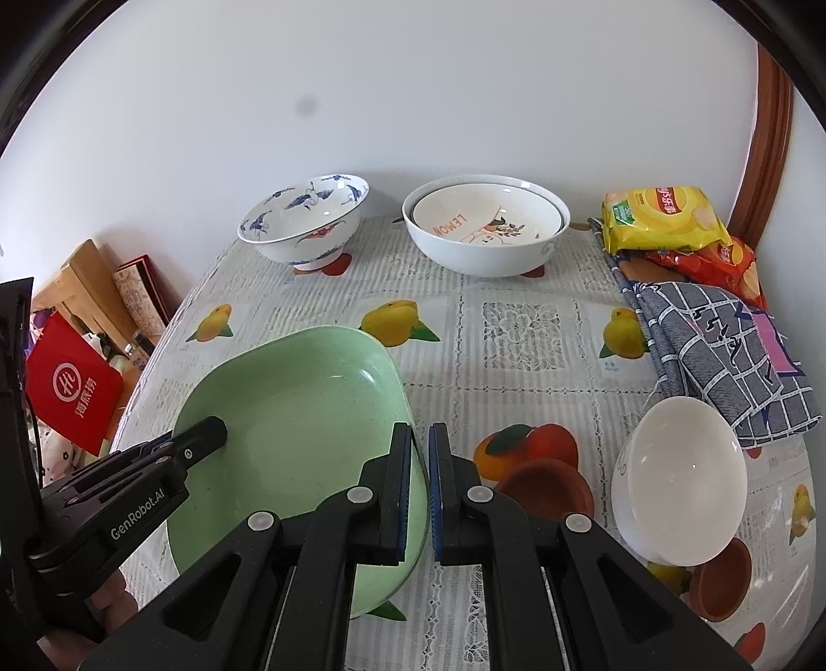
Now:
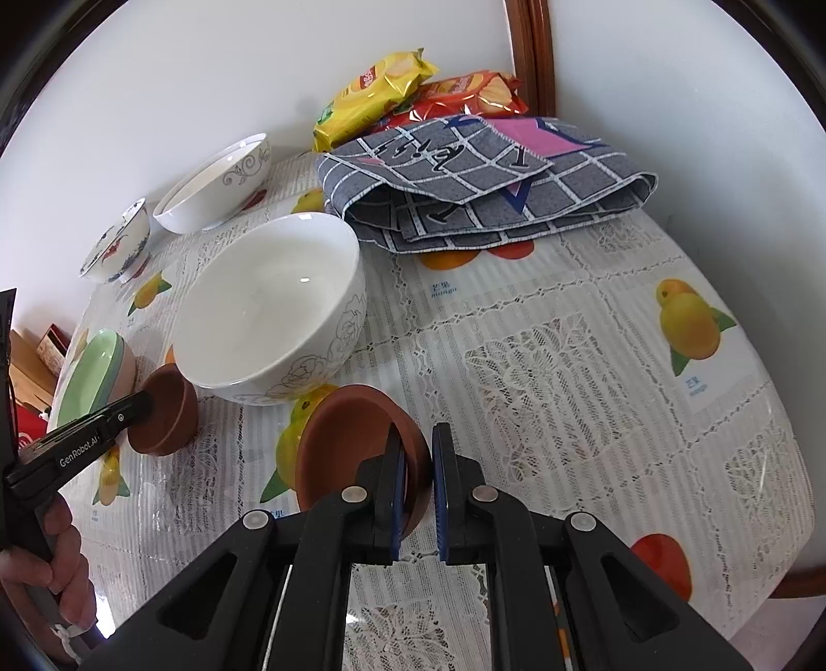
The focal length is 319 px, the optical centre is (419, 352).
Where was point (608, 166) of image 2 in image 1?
[805, 400]
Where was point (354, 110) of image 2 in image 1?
[656, 234]
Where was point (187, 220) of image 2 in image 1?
[473, 265]
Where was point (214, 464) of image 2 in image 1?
hidden
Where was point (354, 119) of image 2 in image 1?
[654, 242]
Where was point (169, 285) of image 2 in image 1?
[435, 337]
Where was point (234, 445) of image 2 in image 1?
hidden
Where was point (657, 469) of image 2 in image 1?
[771, 592]
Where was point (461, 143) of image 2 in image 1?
[740, 337]
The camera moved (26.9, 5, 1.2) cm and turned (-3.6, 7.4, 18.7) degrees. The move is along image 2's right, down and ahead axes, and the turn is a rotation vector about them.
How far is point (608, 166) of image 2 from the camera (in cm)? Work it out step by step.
In image 1: (805, 400)
Lens distortion: too large to triangulate
Estimated depth ≈ 18.5 cm
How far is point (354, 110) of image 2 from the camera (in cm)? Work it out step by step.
In image 1: (656, 234)
Lens distortion: too large to triangulate
Estimated depth ≈ 30.1 cm
